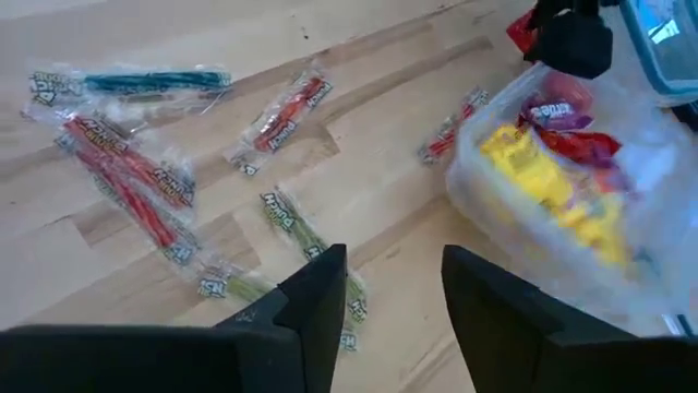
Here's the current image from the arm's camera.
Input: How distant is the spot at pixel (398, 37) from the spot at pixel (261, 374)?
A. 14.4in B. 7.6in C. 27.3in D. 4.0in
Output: A.
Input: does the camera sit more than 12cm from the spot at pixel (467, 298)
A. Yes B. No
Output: B.
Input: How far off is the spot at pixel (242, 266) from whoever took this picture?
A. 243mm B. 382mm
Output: A.
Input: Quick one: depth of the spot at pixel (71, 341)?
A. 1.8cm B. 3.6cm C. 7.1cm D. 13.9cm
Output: B.
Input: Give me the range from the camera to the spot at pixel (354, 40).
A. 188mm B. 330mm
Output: B.
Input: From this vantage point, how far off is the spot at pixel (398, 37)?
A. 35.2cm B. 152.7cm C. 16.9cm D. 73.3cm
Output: A.
